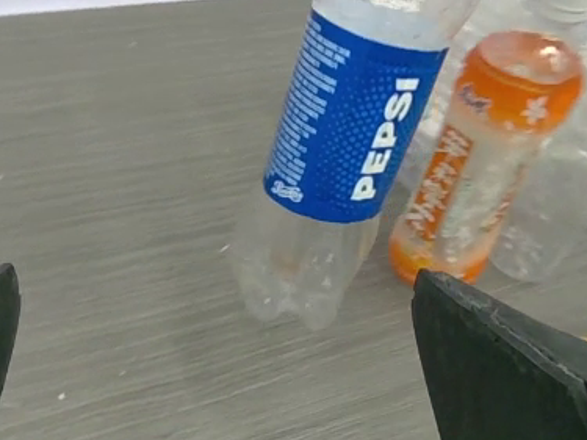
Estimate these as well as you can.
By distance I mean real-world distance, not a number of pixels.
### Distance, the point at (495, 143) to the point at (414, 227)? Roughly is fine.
Approx. 9 cm

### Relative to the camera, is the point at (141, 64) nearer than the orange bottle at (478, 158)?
No

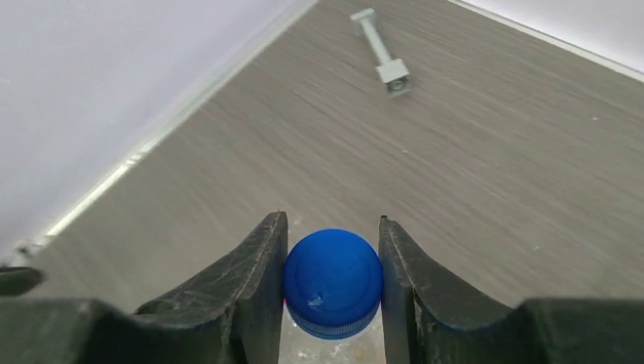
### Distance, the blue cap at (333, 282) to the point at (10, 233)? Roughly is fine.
Approx. 67 cm

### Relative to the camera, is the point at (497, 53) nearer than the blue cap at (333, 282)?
No

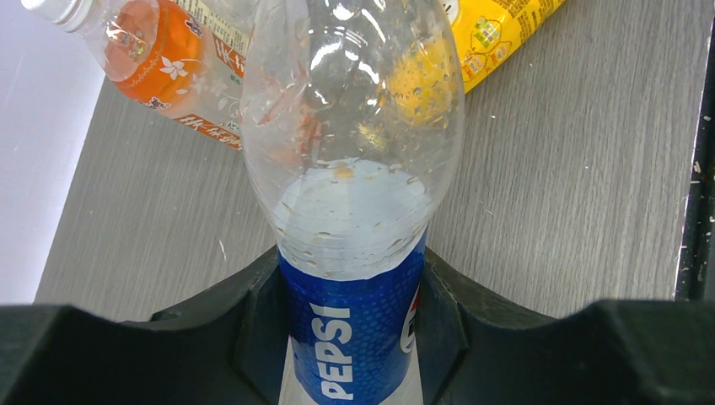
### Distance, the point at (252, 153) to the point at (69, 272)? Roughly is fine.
Approx. 56 cm

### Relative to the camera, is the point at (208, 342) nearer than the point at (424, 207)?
Yes

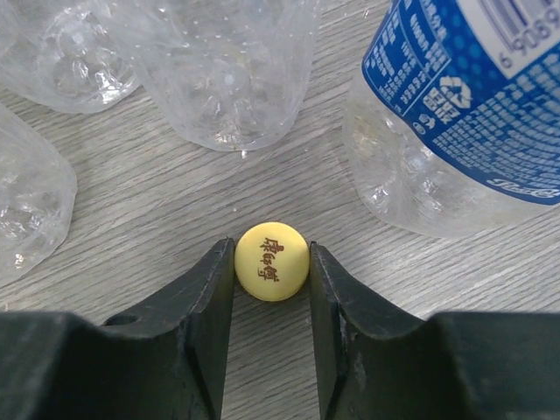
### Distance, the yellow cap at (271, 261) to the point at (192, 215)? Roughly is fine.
Approx. 4 cm

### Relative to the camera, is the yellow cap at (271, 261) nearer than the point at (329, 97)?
Yes

